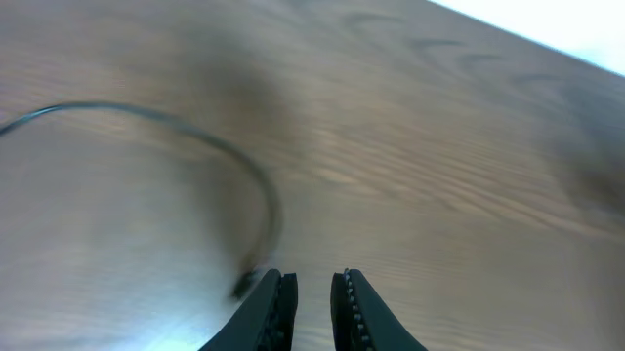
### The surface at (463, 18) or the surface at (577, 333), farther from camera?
the surface at (463, 18)

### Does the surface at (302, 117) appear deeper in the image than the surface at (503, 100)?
no

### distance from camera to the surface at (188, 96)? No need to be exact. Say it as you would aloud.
three hundred sixty-five millimetres

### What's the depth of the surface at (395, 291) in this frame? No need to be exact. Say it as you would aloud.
three hundred eighty millimetres

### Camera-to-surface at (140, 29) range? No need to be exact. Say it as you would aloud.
three hundred sixty-seven millimetres

